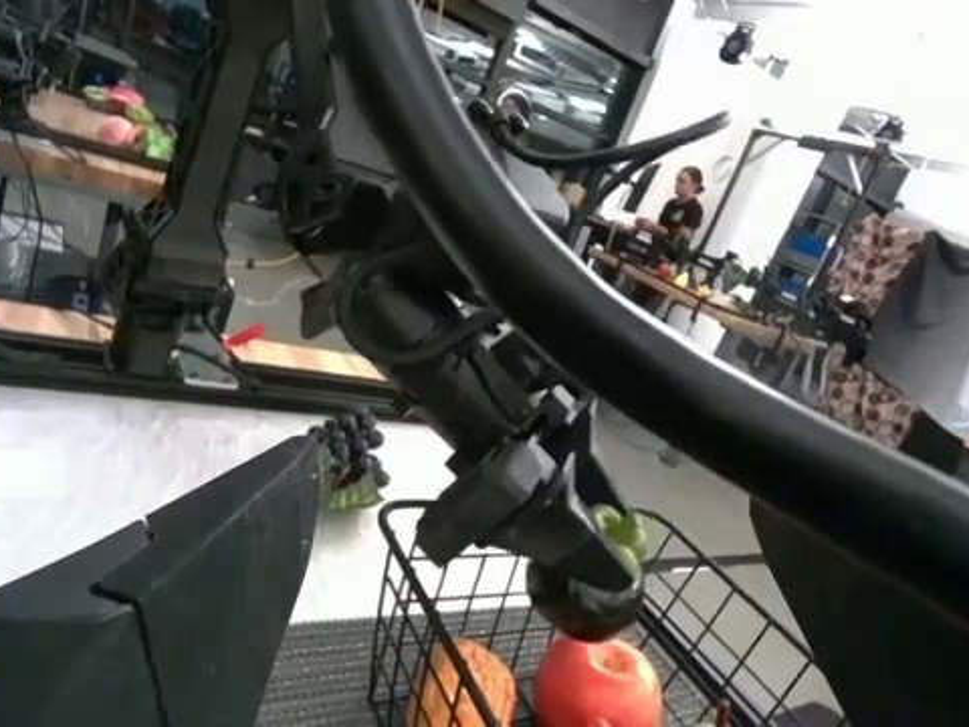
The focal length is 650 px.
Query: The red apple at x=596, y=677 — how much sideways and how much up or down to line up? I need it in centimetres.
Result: 5.5 cm right and 24.8 cm down should do it.
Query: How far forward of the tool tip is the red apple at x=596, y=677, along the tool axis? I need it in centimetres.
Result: Estimated 18.9 cm.
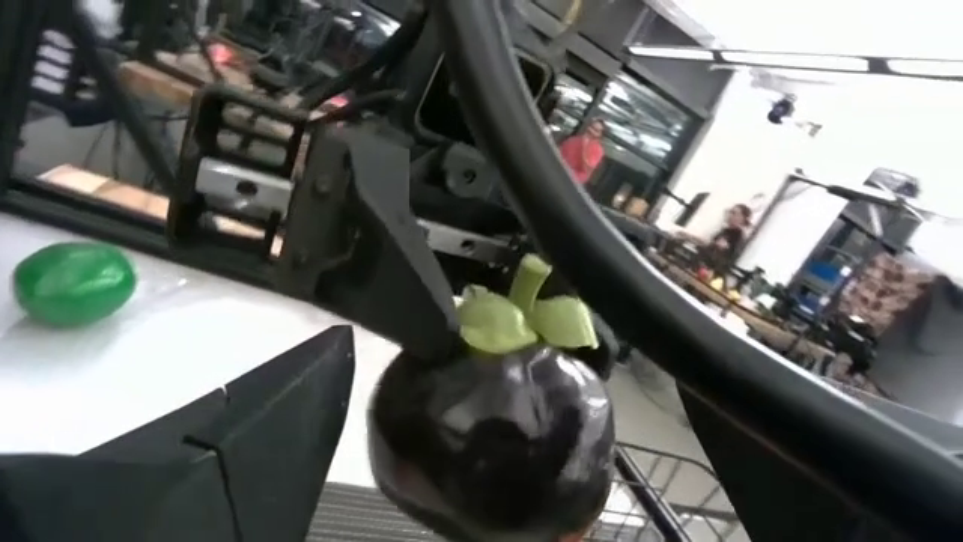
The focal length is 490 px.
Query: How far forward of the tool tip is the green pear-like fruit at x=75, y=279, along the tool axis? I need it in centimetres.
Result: Estimated 25.4 cm.
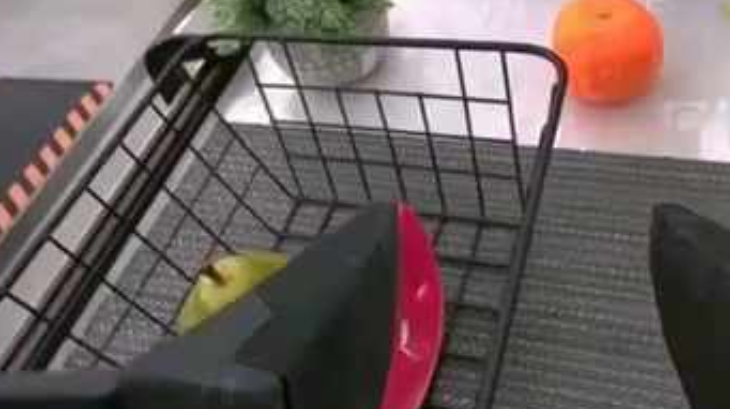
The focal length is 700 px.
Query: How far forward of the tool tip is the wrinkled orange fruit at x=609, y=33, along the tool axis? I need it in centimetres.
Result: Estimated 33.3 cm.
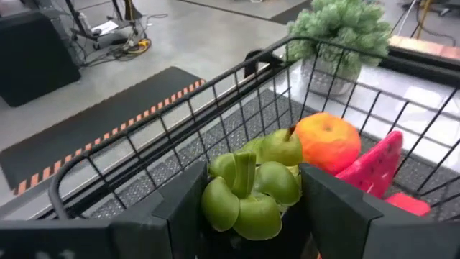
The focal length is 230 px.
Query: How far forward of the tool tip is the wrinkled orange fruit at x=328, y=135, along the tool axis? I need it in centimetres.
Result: Estimated 13.0 cm.
